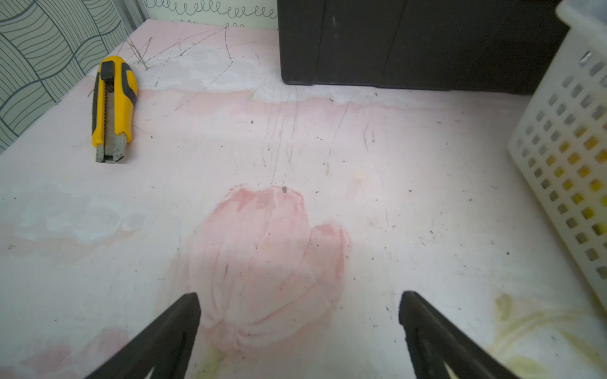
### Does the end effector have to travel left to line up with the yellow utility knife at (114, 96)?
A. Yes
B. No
A

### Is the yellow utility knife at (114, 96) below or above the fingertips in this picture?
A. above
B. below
A

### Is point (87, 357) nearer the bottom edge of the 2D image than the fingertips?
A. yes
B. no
A

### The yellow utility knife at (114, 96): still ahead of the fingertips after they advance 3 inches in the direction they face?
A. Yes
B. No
A

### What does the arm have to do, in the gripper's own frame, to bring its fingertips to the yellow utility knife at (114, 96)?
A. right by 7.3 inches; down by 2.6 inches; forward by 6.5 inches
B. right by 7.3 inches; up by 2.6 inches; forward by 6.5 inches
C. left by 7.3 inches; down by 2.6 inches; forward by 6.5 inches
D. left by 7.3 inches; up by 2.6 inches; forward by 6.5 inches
D

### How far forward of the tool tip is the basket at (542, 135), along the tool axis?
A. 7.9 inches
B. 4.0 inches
B

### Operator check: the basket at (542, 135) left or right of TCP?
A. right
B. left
A

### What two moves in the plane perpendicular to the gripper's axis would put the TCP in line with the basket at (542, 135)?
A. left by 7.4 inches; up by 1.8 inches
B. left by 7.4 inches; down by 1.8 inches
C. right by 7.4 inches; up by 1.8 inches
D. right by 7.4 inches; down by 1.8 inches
C

